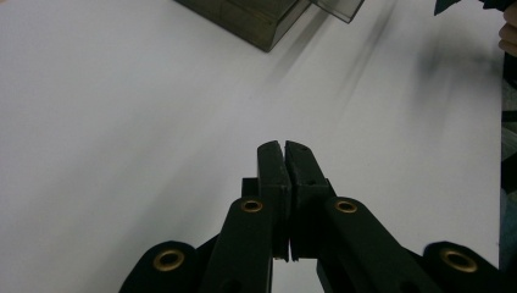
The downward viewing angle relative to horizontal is 62°.
